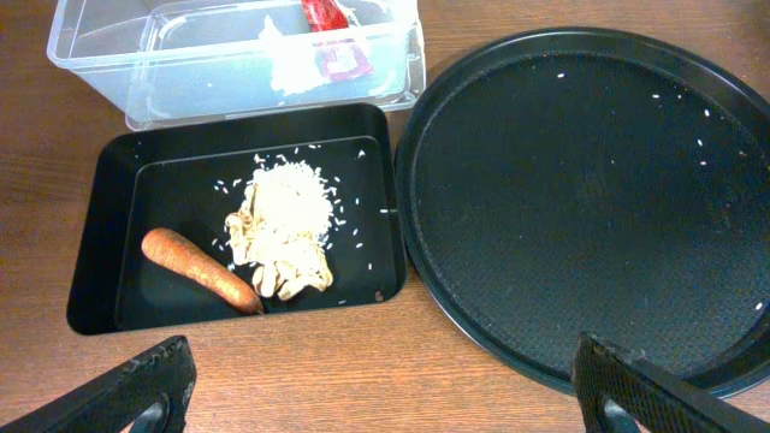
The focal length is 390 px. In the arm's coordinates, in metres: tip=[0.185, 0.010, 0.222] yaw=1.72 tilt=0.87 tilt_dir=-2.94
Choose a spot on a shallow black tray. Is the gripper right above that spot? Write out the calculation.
Shallow black tray: pixel (161, 167)
Where the gripper would land: (402, 377)
Offset right in the picture ≈ -0.242 m
Offset up in the picture ≈ 0.193 m
Picture right, in the arm's axes = (cos(yaw), sin(yaw)) = (cos(1.72), sin(1.72)) = (-0.149, 0.989)
Picture up, in the arm's axes = (-sin(yaw), cos(yaw)) = (-0.989, -0.149)
Move = offset right · picture right + offset up · picture up = -0.242 · (-0.149, 0.989) + 0.193 · (-0.989, -0.149) = (-0.155, -0.268) m
Target = tip + move = (0.185, 0.010) + (-0.155, -0.268) = (0.030, -0.258) m
Distance to move = √((-0.155)² + (-0.268)²) = 0.310 m
Lined up (within 0.02 m)? 0.310 ≥ 0.02, so no
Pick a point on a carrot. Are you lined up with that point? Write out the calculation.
Carrot: pixel (170, 250)
Where the gripper would land: (402, 377)
Offset right in the picture ≈ -0.194 m
Offset up in the picture ≈ 0.096 m
Picture right, in the arm's axes = (cos(yaw), sin(yaw)) = (cos(1.72), sin(1.72)) = (-0.149, 0.989)
Picture up, in the arm's axes = (-sin(yaw), cos(yaw)) = (-0.989, -0.149)
Move = offset right · picture right + offset up · picture up = -0.194 · (-0.149, 0.989) + 0.096 · (-0.989, -0.149) = (-0.066, -0.206) m
Target = tip + move = (0.185, 0.010) + (-0.066, -0.206) = (0.119, -0.196) m
Distance to move = √((-0.066)² + (-0.206)²) = 0.216 m
Lined up (within 0.02 m)? 0.216 ≥ 0.02, so no
